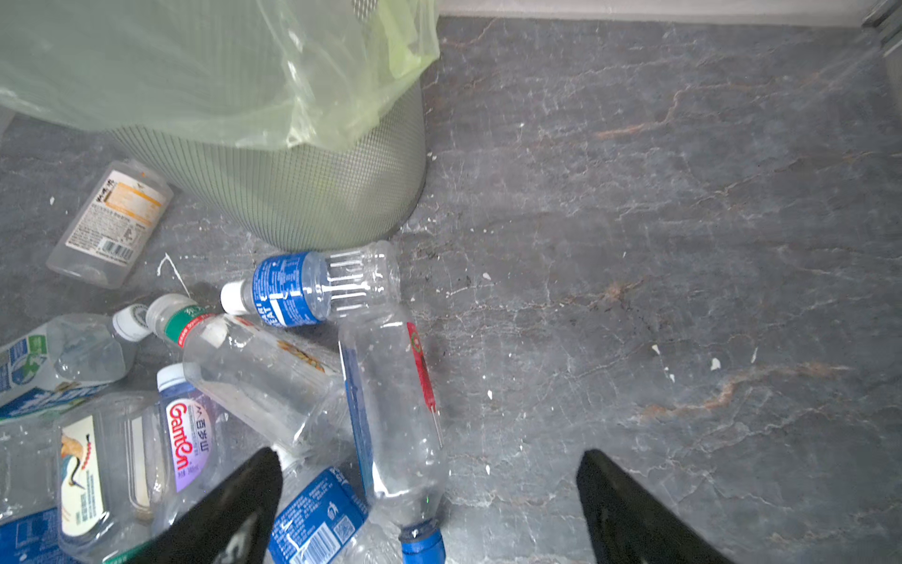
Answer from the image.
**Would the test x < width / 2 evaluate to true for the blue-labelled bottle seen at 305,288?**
Yes.

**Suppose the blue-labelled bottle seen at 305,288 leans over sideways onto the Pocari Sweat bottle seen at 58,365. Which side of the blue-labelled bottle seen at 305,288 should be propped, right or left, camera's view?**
Left.

